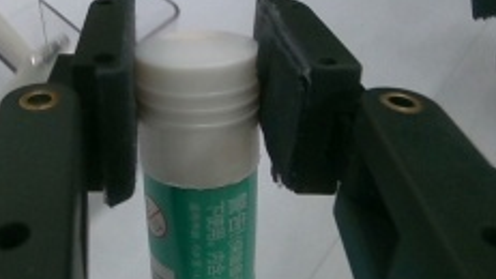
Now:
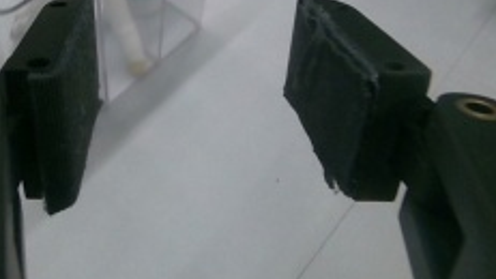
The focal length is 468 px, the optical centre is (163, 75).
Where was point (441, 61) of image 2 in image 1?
hidden
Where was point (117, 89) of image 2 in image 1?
hidden
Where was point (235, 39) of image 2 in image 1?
hidden
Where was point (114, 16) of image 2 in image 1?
hidden
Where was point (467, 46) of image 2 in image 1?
hidden
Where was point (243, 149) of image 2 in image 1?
hidden
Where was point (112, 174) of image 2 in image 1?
hidden
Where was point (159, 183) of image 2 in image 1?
[112, 277]
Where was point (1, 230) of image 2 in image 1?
on the gripper
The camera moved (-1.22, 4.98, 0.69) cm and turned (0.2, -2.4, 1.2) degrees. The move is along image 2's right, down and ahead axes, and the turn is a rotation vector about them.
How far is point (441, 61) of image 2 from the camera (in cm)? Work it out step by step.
Same point in image 1: hidden, so can't triangulate
Depth ≈ 28.0 cm
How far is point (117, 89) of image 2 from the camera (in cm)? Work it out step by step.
Same point in image 1: hidden, so can't triangulate
Depth ≈ 25.0 cm
